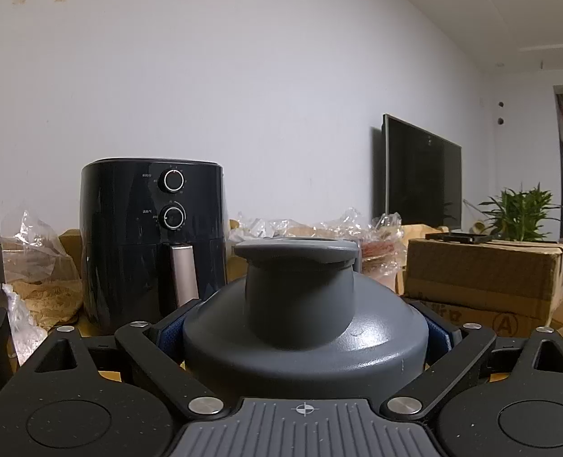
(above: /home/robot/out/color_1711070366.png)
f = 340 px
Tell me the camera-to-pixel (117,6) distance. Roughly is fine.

77 cm.

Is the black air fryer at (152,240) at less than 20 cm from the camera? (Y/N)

N.

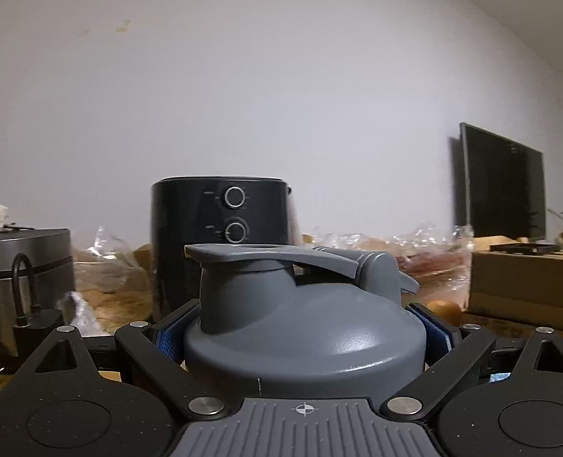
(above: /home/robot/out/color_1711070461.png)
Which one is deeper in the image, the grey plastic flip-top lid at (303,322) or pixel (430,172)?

Pixel (430,172).

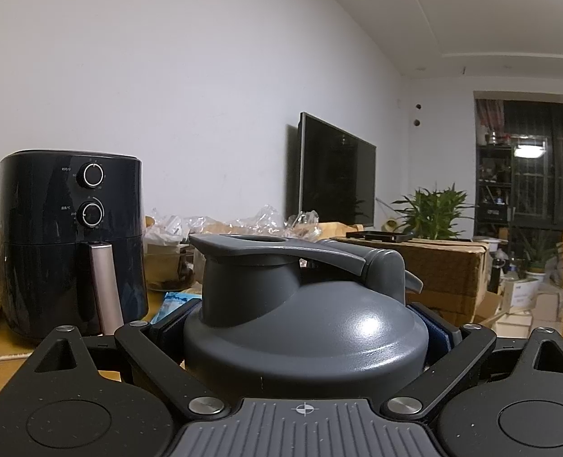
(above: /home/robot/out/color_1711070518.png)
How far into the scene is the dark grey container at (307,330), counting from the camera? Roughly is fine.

9 cm.

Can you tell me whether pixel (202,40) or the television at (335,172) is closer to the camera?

Pixel (202,40).

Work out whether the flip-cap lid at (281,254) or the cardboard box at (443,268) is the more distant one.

The cardboard box.

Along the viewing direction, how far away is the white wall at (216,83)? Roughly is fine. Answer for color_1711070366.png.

102 cm.

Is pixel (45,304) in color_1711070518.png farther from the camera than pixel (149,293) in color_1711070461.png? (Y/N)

N.

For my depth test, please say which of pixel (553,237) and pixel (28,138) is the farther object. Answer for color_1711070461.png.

Pixel (553,237).

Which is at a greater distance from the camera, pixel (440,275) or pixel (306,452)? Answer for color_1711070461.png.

Pixel (440,275).

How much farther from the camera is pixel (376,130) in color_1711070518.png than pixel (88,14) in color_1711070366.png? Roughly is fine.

177 cm.

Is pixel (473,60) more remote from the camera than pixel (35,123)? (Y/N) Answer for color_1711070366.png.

Y.

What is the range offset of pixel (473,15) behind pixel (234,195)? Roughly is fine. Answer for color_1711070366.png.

72 cm.

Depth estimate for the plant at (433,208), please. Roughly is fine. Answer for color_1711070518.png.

192 cm.

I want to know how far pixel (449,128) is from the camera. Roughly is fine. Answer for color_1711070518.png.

291 cm.

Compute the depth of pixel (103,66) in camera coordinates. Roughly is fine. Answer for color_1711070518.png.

81 cm.

